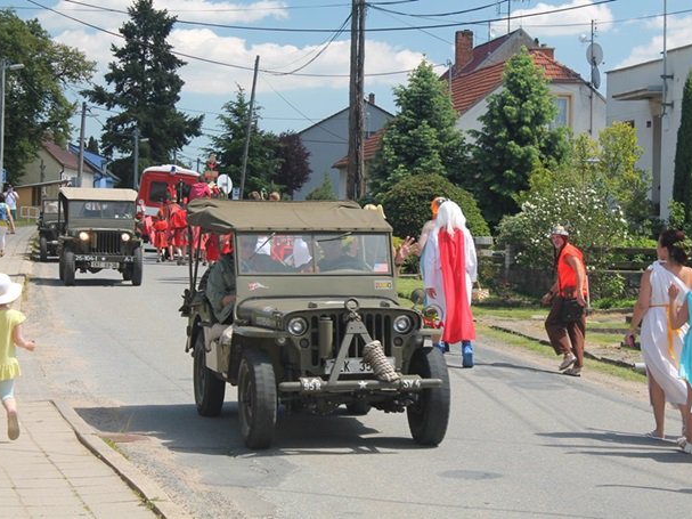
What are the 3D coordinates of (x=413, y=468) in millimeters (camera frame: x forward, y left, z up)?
(9440, -493, -1530)

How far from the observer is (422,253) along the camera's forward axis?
52.2 feet

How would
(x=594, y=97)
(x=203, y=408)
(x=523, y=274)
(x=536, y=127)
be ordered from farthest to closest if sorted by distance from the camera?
(x=594, y=97)
(x=536, y=127)
(x=523, y=274)
(x=203, y=408)

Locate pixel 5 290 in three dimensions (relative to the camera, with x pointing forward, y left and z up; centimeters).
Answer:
(1020, 269, -24)

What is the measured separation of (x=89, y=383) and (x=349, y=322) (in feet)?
17.4

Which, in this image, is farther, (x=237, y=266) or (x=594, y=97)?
(x=594, y=97)

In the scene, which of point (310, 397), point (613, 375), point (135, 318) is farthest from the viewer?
point (135, 318)

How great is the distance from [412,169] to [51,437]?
3631 centimetres

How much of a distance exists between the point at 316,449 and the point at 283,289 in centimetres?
149

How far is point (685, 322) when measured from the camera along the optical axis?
1029cm

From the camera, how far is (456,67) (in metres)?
76.4

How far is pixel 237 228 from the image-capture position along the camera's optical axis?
439 inches

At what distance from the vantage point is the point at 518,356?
56.7 ft

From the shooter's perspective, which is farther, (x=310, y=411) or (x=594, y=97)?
(x=594, y=97)

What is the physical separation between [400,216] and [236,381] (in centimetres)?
2005

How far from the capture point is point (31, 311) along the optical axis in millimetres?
21807

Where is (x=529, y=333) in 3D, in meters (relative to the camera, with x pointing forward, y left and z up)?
(19.75, -2.82, -1.14)

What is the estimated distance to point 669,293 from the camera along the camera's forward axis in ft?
35.1

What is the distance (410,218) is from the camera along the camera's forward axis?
30.1m

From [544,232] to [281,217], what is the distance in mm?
14514

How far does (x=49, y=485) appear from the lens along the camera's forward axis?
27.9 ft

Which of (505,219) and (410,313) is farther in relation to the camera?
(505,219)

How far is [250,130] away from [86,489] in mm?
55407
